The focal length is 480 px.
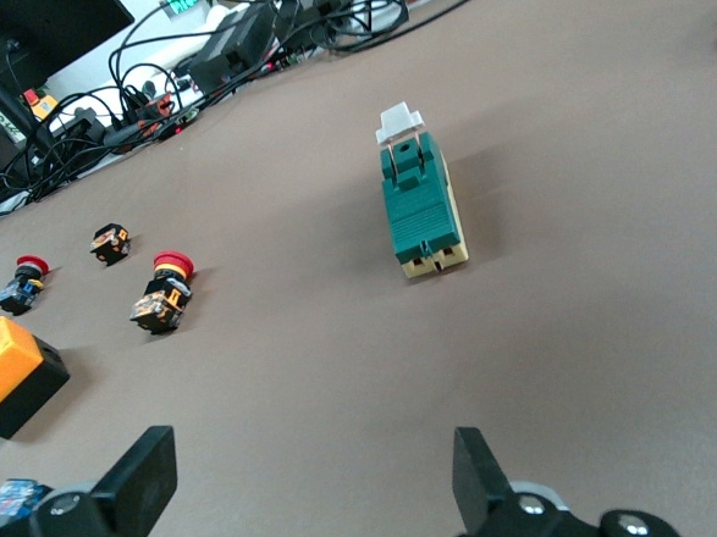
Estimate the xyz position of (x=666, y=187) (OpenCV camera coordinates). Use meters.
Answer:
(0.189, -0.050, 0.292)

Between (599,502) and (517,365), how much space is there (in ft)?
0.253

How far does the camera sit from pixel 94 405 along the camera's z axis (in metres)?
0.406

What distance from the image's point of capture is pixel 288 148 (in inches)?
22.28

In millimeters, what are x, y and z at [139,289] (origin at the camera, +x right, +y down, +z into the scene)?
(-235, 23, 505)

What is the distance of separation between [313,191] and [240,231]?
3.47 inches

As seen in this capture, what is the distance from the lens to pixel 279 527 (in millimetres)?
258

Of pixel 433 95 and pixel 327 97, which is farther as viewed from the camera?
pixel 327 97

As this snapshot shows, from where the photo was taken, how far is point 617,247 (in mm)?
280

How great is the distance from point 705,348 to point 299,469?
22.2 centimetres

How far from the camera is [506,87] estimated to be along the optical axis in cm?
44.6

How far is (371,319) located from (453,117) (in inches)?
9.04

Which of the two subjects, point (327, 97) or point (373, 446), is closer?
point (373, 446)

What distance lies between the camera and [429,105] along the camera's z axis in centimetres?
48.6

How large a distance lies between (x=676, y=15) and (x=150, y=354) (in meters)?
0.537

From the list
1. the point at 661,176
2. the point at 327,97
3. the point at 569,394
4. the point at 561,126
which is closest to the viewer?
the point at 569,394

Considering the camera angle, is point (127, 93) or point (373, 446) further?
point (127, 93)

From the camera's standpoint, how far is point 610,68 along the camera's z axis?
39.4 cm

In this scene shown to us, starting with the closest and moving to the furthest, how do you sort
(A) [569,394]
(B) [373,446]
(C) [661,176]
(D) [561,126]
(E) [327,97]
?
(A) [569,394] → (B) [373,446] → (C) [661,176] → (D) [561,126] → (E) [327,97]

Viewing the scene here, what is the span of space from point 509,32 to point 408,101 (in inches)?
5.18

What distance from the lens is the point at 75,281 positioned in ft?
1.962

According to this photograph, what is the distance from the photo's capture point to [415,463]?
0.248 metres

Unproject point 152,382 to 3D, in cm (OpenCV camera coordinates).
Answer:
(-17.4, 9.6, 39.2)
